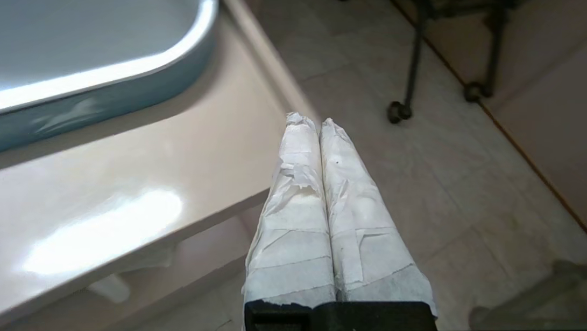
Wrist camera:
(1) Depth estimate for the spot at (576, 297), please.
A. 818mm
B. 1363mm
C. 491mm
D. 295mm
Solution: B
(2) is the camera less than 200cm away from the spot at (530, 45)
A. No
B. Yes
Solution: B
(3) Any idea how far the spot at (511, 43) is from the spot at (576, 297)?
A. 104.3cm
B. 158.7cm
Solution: A
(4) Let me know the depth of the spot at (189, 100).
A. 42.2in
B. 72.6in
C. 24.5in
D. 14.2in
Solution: D
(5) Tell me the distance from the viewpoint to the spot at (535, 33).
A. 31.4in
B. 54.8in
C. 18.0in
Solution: B
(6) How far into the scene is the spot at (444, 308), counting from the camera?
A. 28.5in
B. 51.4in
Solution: B
